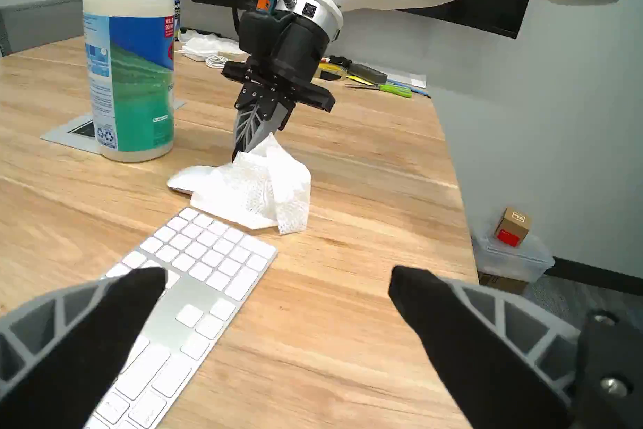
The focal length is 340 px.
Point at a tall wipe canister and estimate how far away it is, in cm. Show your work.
Location: (132, 71)
Edge pixels: (87, 72), (174, 72)
Size in the image = 174 − 87 = 87 px
True size ≈ 10.2 cm
Distance from the camera = focal length × true size / size in the image = 340 × 10.2 / 87 = 39.9 cm
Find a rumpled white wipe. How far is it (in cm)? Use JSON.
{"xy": [262, 190], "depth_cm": 36.2}
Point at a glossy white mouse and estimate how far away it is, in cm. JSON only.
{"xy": [189, 178], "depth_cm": 40.2}
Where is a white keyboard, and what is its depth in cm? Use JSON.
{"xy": [206, 258], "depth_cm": 31.0}
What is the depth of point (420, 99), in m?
0.915
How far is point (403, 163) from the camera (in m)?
0.552
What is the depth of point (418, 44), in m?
1.161
